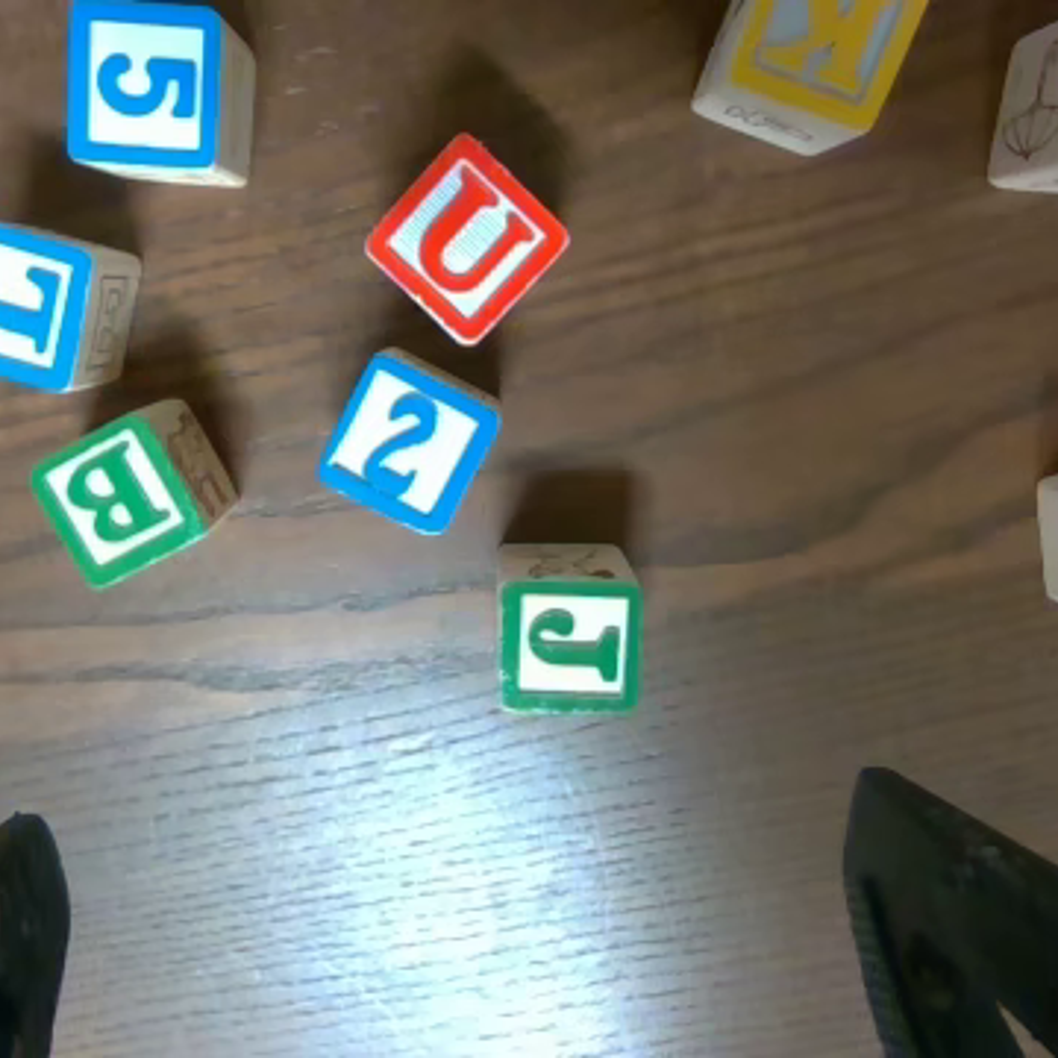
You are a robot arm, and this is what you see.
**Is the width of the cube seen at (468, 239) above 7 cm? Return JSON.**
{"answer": false}

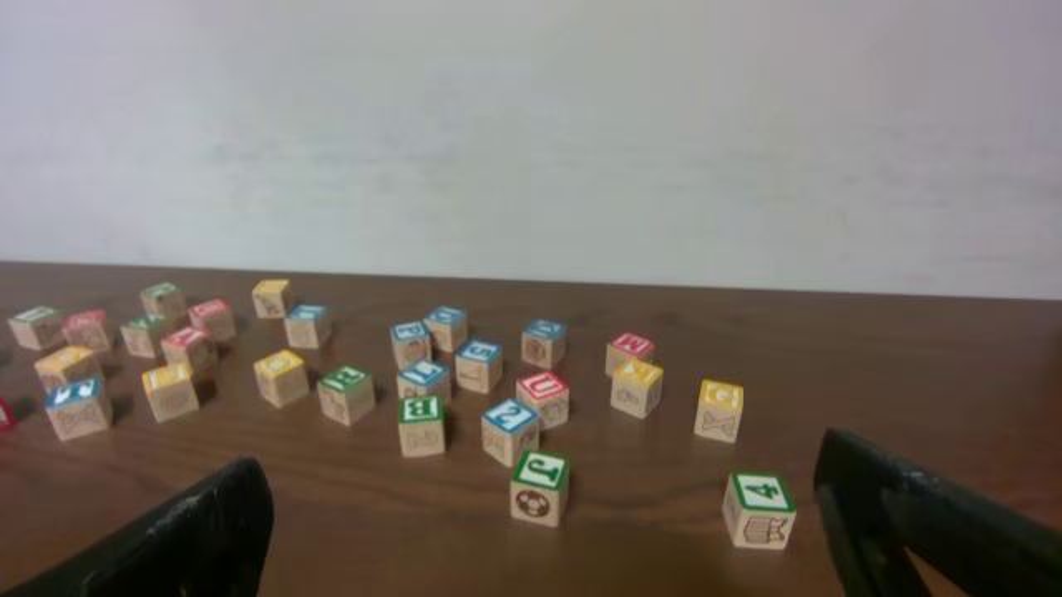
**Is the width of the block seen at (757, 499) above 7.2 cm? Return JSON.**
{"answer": false}

